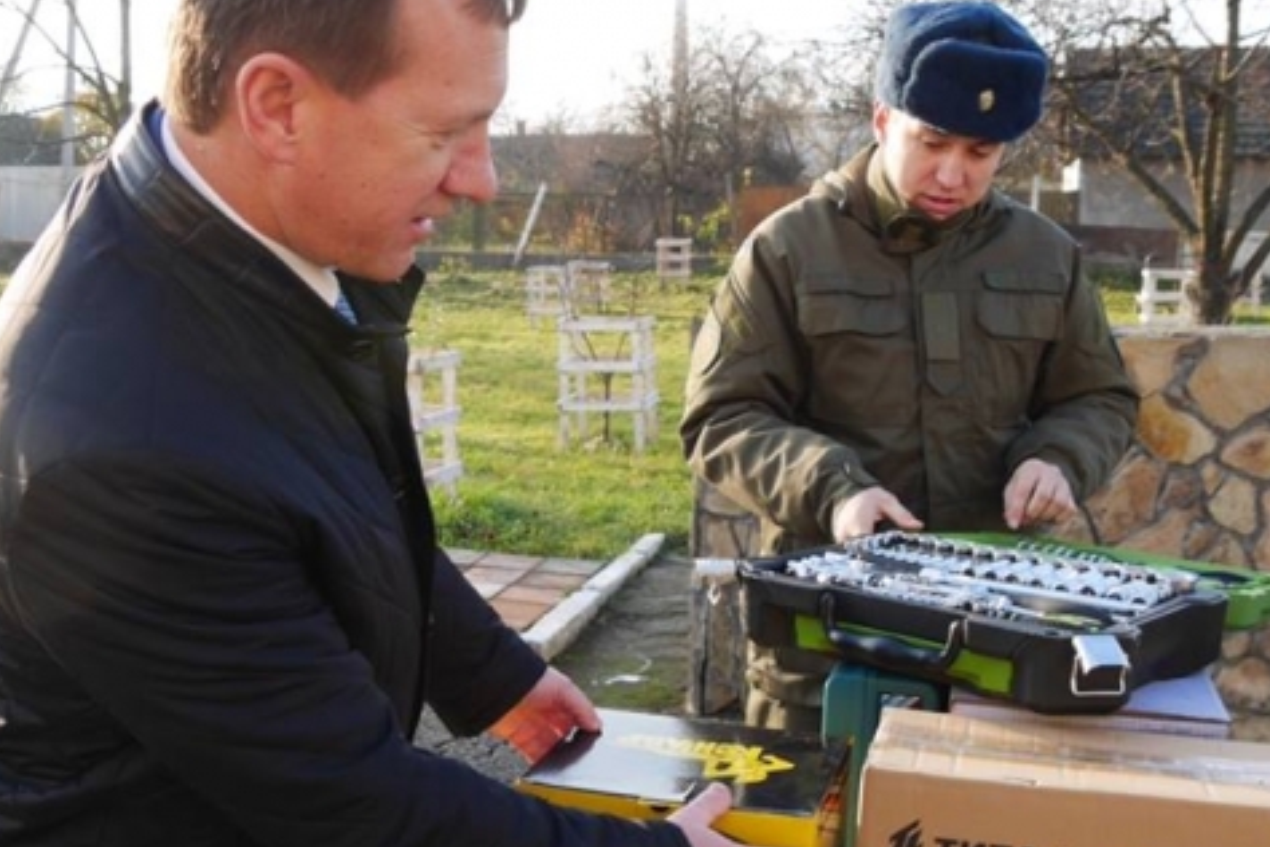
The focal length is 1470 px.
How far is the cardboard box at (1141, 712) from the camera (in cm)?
173.8
